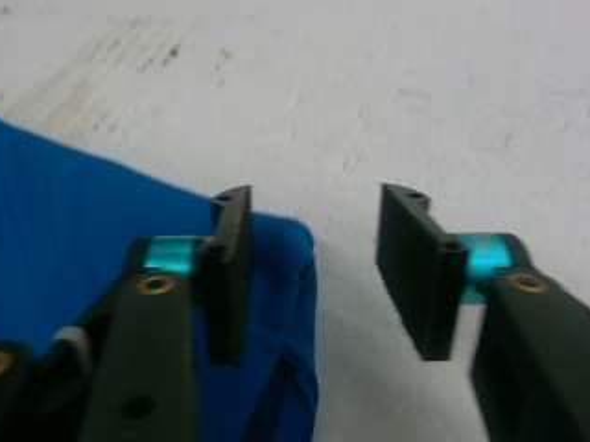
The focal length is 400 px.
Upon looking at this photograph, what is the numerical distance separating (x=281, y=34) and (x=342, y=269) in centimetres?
13.4

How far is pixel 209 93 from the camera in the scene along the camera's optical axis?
188mm

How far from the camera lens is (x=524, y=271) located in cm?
7.5

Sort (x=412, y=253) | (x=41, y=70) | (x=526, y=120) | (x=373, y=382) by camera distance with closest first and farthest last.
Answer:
(x=412, y=253)
(x=373, y=382)
(x=526, y=120)
(x=41, y=70)

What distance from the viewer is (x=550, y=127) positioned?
14.3 centimetres

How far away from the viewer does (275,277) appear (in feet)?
0.376

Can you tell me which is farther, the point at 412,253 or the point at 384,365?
the point at 384,365

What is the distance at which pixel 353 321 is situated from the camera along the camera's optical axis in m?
0.121

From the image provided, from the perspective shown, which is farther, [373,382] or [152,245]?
[373,382]

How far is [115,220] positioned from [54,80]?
0.125 m

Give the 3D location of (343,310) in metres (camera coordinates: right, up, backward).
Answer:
(0.015, -0.027, -0.123)

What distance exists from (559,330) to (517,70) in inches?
5.28

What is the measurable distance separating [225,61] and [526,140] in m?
0.138

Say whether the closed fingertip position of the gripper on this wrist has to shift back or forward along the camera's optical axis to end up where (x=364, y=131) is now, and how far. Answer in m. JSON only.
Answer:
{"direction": "forward", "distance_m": 0.046}

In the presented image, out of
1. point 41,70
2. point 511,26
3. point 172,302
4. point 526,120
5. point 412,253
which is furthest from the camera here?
point 41,70

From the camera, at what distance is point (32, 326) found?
0.425 feet

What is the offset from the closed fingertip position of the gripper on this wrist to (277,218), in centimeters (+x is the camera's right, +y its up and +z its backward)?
(-1.0, 0.7, -2.6)

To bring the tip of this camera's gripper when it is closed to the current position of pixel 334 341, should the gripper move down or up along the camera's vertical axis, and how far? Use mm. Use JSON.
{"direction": "down", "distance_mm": 29}

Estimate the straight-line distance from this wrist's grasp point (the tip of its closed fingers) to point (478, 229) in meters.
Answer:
0.057

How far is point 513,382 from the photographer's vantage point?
2.47 inches

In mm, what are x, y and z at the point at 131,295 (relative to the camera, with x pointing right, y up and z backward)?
(-28, -13, -67)

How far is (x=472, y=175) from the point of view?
5.48 inches

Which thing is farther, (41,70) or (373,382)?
(41,70)

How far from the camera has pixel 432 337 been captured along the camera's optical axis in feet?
0.272

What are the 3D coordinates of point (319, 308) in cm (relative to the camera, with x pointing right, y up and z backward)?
(0.7, -2.6, -12.1)

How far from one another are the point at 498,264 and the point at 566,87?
11.0 centimetres

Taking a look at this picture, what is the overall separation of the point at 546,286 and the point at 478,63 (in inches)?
4.94
